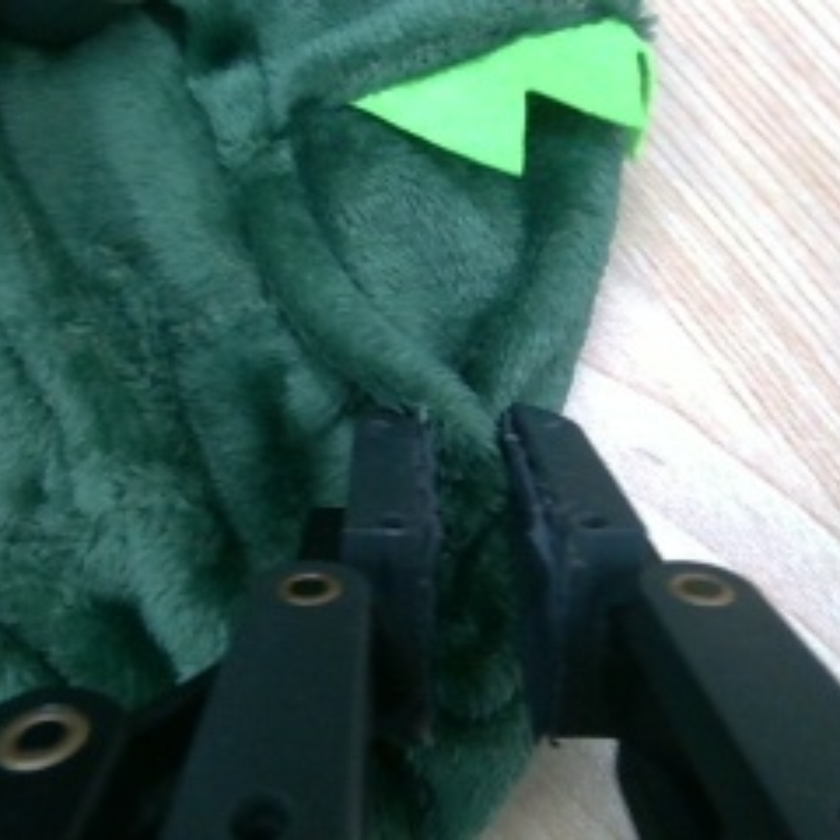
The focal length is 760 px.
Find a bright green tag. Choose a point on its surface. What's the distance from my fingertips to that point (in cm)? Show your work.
Where the fingertips would meet: pixel (458, 463), depth ≈ 11.2 cm
Bright green tag: pixel (523, 92), depth ≈ 9.0 cm
Forward = object depth - fingertip depth = 9.0 - 11.2 = -2.2 cm
Right of the fingertips ≈ 0.6 cm
Down from the fingertips ≈ -4.5 cm
Straight-line distance = √(forward² + right² + down²) = √((-2.2)² + 0.6² + (-4.5)²) = 5.0 cm
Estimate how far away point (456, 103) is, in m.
0.10
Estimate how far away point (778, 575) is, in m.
0.11
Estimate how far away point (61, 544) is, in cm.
8.4
